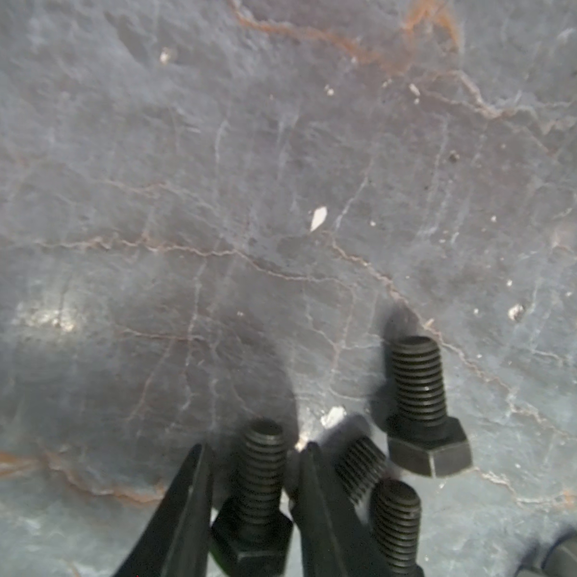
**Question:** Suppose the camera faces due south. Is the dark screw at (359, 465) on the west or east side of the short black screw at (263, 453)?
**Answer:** west

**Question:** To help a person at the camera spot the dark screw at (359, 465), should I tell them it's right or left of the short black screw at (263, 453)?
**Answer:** right

